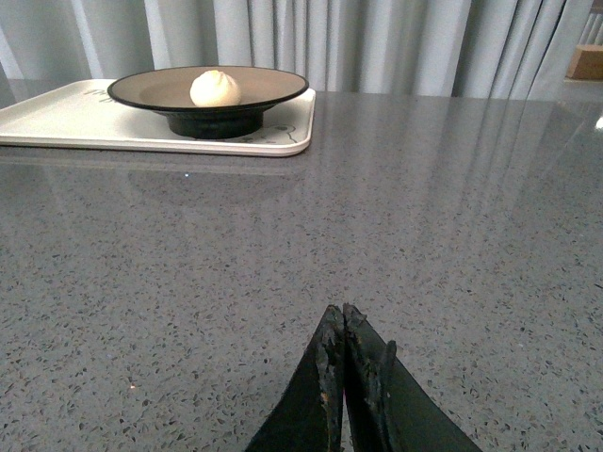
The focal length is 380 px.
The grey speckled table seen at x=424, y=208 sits 30.2 centimeters from the camera.
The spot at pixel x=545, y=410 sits 15.7 centimeters from the camera.
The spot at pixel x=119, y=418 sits 14.9 centimeters from the camera.
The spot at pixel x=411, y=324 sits 19.5 centimeters from the camera.
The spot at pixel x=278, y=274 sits 22.6 centimeters from the camera.
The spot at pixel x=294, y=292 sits 21.4 centimeters from the camera.
